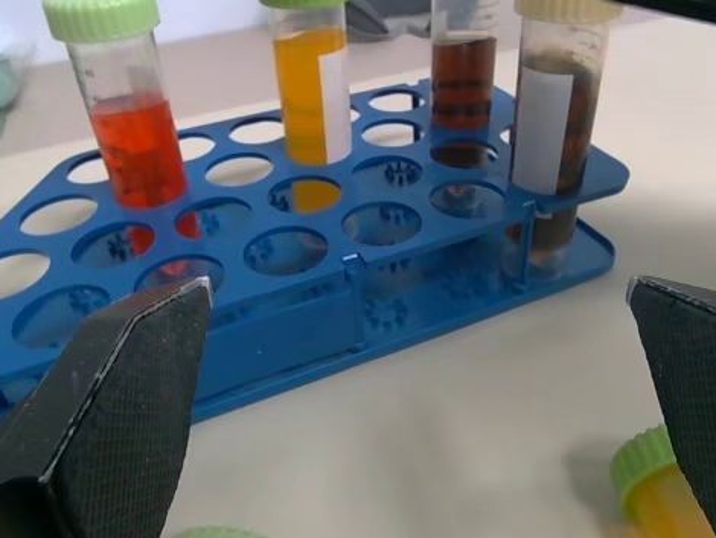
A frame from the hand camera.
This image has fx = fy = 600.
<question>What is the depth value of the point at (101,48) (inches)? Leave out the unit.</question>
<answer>8</answer>
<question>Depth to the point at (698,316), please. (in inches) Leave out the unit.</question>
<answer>3</answer>
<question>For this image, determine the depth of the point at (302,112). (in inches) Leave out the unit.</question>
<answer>9</answer>
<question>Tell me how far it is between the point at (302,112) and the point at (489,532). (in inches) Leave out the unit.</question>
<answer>6</answer>
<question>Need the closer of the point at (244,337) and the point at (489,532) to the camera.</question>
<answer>point at (489,532)</answer>
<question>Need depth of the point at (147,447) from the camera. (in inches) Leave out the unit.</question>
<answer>3</answer>
